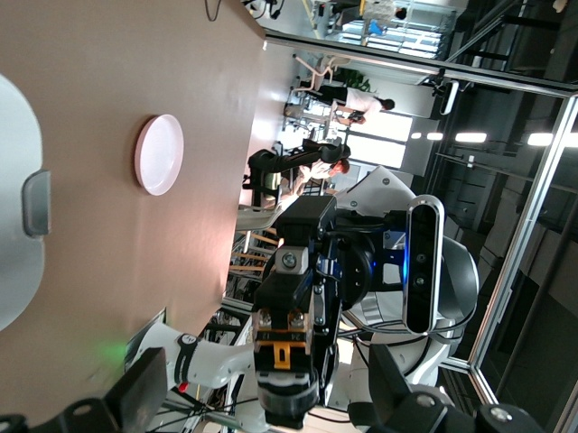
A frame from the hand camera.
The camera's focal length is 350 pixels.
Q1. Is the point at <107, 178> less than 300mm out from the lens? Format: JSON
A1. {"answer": false}

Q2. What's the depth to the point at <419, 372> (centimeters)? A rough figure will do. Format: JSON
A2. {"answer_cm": 58}

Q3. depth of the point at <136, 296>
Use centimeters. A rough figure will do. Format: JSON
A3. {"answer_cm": 86}

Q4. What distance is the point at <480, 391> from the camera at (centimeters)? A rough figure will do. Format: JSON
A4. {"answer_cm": 137}

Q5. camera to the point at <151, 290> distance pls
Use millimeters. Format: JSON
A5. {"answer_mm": 932}

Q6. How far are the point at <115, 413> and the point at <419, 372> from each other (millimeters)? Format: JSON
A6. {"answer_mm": 578}

